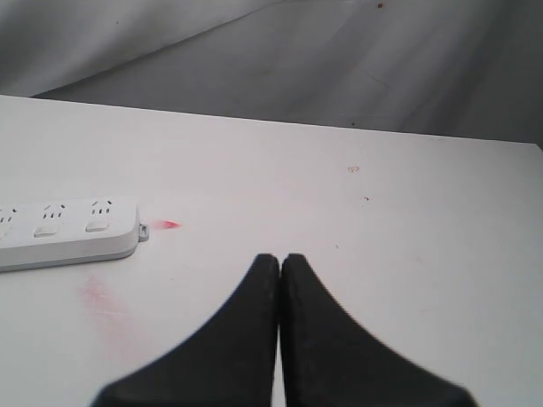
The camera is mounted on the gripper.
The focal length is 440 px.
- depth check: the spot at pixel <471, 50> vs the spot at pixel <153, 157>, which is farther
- the spot at pixel <471, 50>
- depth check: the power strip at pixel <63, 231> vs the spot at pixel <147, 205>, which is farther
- the spot at pixel <147, 205>
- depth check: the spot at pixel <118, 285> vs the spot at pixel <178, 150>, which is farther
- the spot at pixel <178, 150>
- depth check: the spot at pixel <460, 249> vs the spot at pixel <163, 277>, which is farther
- the spot at pixel <460, 249>
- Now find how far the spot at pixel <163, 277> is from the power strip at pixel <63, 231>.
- 3.8in
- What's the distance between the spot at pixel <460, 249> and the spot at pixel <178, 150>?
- 14.7in
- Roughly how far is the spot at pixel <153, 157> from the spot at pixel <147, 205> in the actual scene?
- 4.4in
